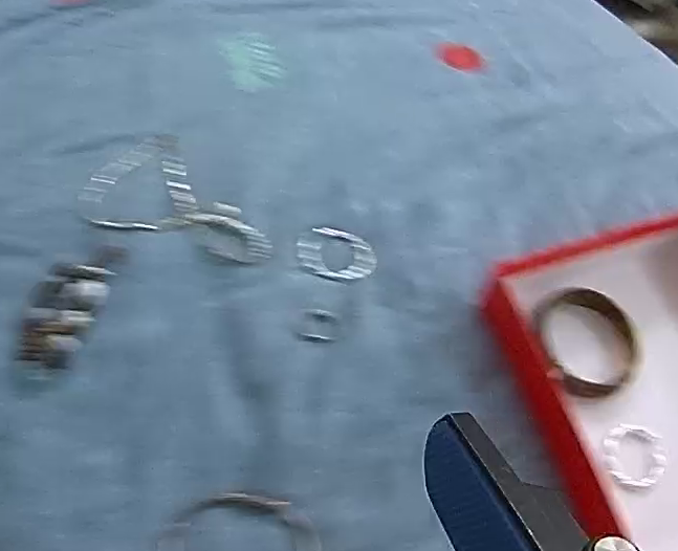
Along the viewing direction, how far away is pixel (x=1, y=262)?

Around 37.5 cm

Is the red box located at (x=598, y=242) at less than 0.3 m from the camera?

No

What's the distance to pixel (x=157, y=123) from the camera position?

Around 48.1 cm

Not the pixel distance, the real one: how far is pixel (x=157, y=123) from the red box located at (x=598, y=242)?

Around 33.8 cm

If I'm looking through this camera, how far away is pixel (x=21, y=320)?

Around 35.0 cm

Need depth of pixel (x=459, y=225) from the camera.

Around 44.2 cm

